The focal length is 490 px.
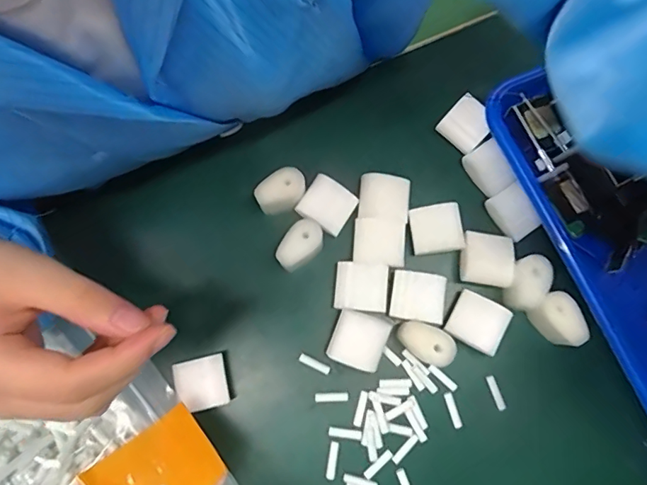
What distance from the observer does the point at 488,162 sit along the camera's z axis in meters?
0.36

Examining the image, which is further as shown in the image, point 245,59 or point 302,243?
point 302,243

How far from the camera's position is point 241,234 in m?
0.37

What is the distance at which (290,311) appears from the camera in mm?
358

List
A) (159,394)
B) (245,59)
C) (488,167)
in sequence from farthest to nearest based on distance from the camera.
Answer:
(488,167)
(159,394)
(245,59)

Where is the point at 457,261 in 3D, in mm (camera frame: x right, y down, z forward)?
(99, 13, 361)

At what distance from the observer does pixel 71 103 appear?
0.659 ft

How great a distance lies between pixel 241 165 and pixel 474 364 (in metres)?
0.22

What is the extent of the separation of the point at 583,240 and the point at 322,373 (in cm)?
21.3

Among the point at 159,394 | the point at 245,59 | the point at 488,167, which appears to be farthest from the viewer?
the point at 488,167

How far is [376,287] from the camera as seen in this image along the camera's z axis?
34.6 cm

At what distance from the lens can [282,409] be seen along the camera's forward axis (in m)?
0.35

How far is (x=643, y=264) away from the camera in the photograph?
0.35m

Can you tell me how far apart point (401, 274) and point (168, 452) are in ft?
0.60

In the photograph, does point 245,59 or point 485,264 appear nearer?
point 245,59

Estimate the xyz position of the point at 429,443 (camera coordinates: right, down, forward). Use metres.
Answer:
(0.071, 0.134, 0.339)

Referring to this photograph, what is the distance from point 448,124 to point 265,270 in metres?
0.18

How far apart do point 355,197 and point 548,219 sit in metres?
0.14

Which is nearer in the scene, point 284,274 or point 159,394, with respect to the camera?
point 159,394

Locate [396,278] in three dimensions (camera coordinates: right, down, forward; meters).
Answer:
(0.052, 0.025, 0.347)

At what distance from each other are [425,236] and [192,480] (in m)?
0.21

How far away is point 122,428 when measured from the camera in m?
0.32

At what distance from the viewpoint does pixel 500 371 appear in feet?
1.14
